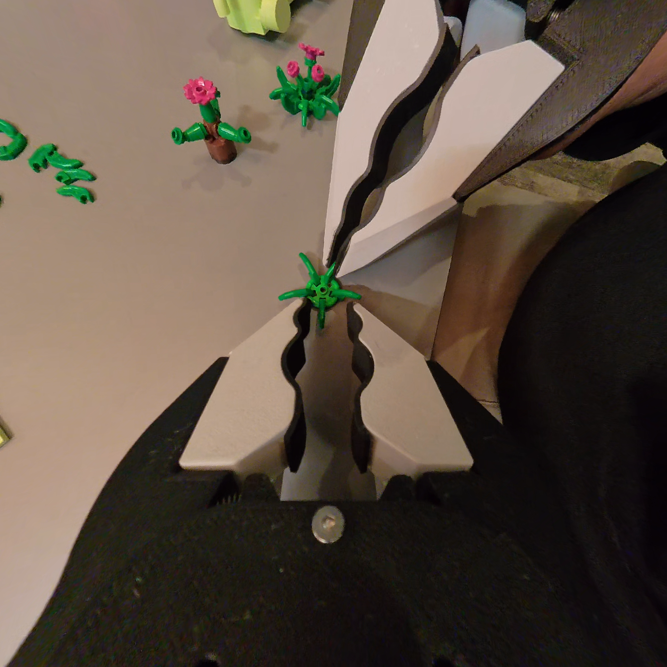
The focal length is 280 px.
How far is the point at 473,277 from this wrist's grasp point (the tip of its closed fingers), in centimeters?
8.8

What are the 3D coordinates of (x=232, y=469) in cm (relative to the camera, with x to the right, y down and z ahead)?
(-2.3, 3.1, 6.3)

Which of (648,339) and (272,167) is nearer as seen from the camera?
(648,339)

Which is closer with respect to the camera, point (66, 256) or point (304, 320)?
point (304, 320)

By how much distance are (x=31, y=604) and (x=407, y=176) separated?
23.3 centimetres

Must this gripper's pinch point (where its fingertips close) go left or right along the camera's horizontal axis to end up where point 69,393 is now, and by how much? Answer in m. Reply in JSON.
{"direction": "left", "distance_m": 0.129}

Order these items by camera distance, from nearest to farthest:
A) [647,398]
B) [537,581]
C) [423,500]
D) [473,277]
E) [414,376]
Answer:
[537,581], [423,500], [414,376], [647,398], [473,277]

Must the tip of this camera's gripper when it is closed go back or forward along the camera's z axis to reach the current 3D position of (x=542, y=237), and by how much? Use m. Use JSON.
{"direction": "forward", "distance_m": 0.024}

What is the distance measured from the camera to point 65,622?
0.138ft

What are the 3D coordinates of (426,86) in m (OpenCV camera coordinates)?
(0.033, -0.088, 0.100)

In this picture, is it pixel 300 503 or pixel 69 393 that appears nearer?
pixel 300 503

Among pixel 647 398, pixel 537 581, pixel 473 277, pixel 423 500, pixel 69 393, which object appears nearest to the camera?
pixel 537 581

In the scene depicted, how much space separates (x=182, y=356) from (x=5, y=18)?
259mm

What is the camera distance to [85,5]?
189mm

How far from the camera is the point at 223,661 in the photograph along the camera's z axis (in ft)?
0.122

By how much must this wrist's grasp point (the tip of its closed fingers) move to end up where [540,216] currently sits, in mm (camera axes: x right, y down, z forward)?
(133, -61, 27)

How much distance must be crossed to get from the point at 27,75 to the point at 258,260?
19.1 cm

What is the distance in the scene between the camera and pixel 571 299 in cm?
14.3

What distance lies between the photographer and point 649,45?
70 mm

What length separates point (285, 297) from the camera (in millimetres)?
150

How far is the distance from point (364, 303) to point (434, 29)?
4.18 inches

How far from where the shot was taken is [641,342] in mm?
121

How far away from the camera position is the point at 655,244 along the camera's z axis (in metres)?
0.126

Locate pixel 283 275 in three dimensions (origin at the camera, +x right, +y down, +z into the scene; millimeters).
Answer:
(-28, -32, 157)

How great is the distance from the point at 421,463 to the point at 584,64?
11.5 centimetres

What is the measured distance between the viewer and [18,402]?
5.28 inches

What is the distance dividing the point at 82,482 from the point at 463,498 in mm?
163
